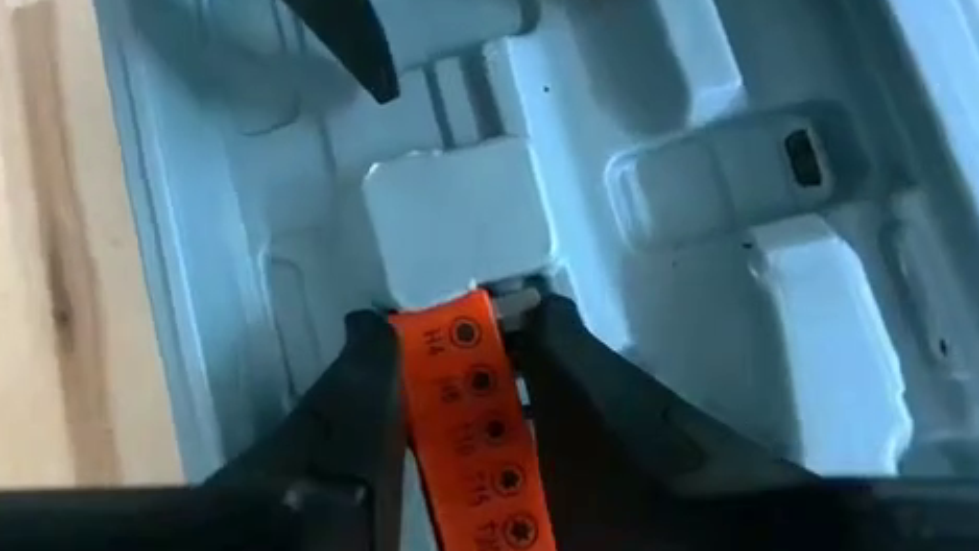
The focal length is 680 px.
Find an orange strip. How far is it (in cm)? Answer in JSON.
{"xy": [468, 422], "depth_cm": 8.8}
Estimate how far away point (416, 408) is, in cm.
8.6
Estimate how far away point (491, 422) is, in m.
0.088
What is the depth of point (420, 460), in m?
0.087
